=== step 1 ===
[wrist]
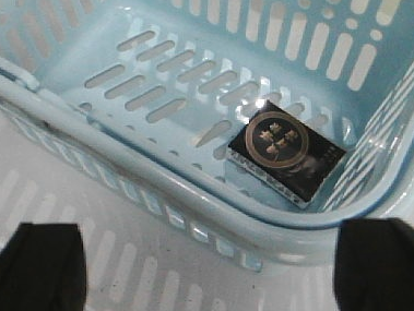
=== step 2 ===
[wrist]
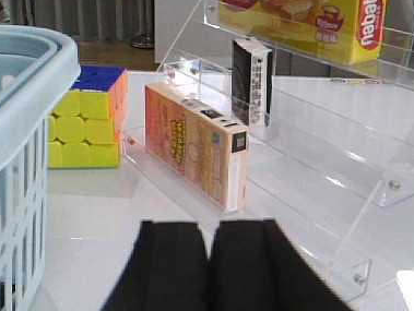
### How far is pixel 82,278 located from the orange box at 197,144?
16.3 cm

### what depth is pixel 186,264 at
9.8 cm

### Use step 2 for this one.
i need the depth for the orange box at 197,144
51.2 cm

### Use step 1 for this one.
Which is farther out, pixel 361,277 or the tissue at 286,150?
the tissue at 286,150

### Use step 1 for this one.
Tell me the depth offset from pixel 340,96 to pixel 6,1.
-7.2 cm

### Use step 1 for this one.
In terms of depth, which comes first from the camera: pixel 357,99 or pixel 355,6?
pixel 355,6

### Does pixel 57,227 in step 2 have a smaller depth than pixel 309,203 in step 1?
nope

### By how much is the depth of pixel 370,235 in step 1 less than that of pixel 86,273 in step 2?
31.8 cm

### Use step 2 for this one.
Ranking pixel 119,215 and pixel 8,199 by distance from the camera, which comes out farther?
pixel 119,215

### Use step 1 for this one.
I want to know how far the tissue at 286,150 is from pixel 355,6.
11.4 cm

